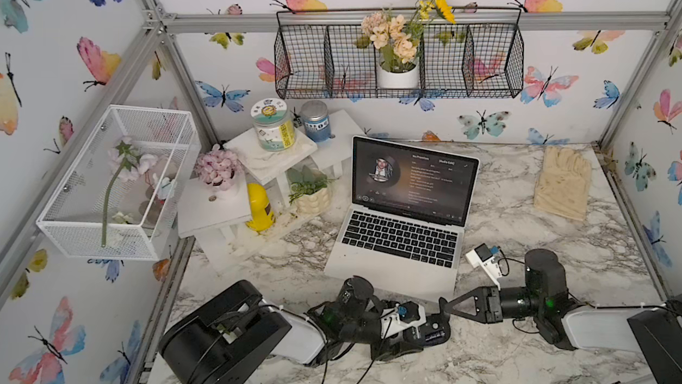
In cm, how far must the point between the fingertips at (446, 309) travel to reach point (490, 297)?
9.5
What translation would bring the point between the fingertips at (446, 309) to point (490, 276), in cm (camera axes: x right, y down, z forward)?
8.3, -6.6, -1.3
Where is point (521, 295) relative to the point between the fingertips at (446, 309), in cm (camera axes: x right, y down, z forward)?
13.4, -3.6, -3.4
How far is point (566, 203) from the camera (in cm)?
109.4
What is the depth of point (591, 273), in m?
0.972
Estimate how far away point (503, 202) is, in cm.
110.2
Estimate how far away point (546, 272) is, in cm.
70.0
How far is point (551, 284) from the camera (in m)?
0.703
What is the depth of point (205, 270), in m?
0.973
